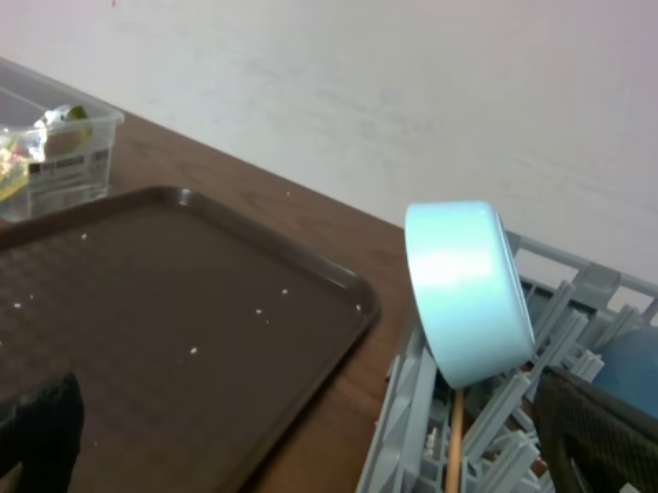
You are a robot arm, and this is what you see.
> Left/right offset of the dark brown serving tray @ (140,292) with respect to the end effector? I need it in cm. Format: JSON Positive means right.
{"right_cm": -14.4}
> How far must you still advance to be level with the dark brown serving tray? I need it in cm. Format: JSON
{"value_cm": 25.1}
